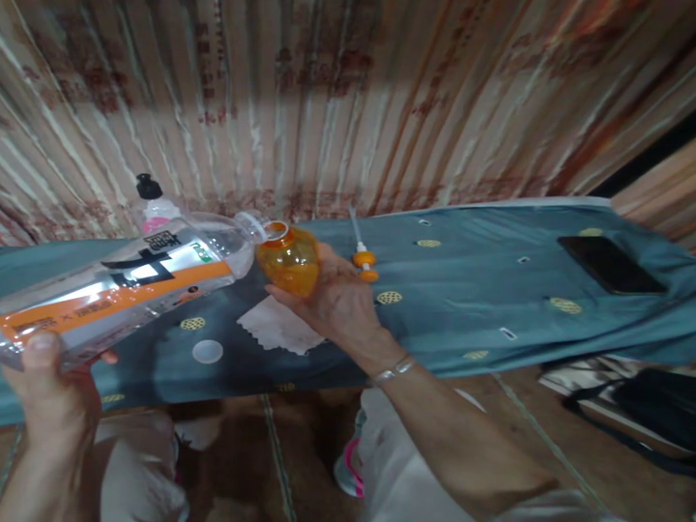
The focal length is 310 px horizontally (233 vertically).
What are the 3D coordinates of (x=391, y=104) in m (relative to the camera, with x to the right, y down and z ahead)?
(0.090, -0.524, 0.906)

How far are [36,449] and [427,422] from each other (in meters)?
0.309

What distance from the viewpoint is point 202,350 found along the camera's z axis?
363mm

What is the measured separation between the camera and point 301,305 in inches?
12.63

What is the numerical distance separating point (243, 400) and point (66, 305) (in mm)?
693

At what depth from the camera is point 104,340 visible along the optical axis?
18.0 centimetres

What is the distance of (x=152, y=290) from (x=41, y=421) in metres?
0.140

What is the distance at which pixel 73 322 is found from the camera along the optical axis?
6.23 inches

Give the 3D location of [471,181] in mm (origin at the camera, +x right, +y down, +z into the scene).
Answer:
(369, -341, 1231)

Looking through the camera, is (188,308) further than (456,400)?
Yes

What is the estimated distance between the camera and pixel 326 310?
305 mm

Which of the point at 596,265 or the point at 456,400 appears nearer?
the point at 456,400

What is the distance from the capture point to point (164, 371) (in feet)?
1.109

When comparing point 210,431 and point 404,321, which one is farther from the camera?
point 210,431

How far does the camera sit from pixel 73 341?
0.161 m

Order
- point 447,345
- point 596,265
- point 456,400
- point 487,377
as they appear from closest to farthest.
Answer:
point 456,400 < point 447,345 < point 487,377 < point 596,265

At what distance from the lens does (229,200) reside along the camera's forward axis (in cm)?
103.9

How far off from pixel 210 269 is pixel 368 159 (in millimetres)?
914

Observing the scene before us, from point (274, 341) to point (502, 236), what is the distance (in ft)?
1.671

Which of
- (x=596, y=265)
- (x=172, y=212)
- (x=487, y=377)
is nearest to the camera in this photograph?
(x=172, y=212)

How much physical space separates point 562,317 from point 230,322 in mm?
486

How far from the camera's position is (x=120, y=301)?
17.7 cm

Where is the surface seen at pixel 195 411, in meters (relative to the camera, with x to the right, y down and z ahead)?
(-0.357, 0.488, 0.649)
